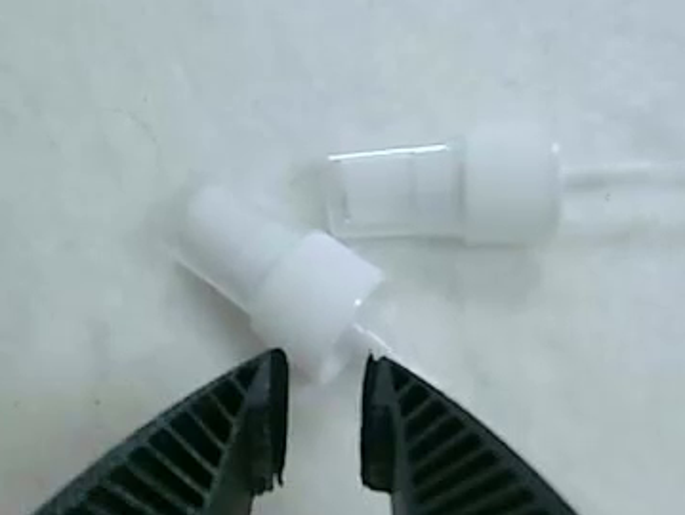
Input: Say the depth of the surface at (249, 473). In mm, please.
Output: That's 121 millimeters.
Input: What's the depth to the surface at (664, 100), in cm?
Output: Maybe 17.5 centimeters.
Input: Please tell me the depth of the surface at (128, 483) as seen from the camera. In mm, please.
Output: Looks like 104 millimeters.
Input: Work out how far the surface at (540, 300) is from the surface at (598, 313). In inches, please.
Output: 0.4 inches or so.
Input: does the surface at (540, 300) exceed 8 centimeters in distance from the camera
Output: Yes.
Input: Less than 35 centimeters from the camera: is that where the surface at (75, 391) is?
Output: Yes.
